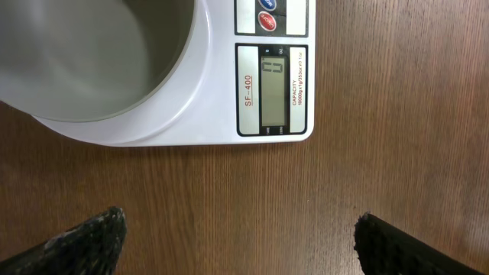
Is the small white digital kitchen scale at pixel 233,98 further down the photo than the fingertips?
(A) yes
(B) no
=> B
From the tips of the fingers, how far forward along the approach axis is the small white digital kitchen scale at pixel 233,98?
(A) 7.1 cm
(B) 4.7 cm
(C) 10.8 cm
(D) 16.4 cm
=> C
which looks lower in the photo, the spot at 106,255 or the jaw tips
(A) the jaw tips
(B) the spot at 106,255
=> B
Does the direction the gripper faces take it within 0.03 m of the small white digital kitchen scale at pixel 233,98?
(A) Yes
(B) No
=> A
